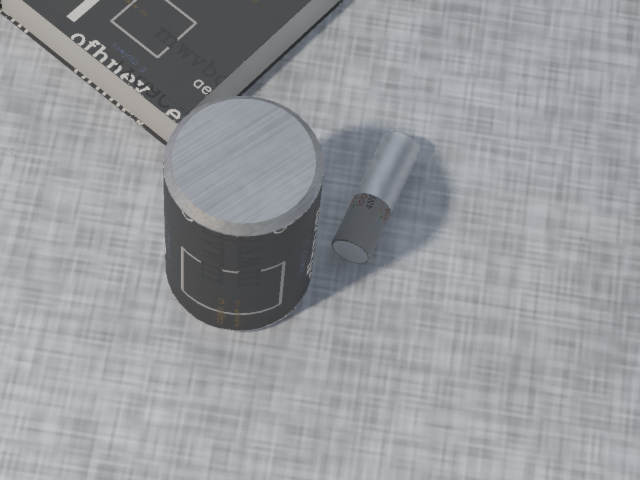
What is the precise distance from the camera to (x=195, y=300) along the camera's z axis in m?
0.953

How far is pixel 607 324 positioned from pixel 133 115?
0.270 m

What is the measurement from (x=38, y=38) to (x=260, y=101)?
7.48 inches

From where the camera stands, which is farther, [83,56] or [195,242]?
[83,56]

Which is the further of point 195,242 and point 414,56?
point 414,56

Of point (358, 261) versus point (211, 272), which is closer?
point (211, 272)

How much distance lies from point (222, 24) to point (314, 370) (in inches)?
7.52

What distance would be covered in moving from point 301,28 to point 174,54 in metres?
0.079

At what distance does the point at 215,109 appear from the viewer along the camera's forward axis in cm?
90.5

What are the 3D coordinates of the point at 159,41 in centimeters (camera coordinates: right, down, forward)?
(-8.3, -10.3, 101.2)

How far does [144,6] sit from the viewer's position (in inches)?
40.21

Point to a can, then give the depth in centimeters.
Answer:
[241,211], 88.0 centimeters

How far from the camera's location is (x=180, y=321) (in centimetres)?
97.4

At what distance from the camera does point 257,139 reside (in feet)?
2.947

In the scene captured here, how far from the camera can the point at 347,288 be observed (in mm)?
989

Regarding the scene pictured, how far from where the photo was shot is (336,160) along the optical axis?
1.023 m

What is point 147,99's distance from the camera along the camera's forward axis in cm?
99.5

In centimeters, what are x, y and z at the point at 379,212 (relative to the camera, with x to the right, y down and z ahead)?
(3.0, -1.4, 98.8)
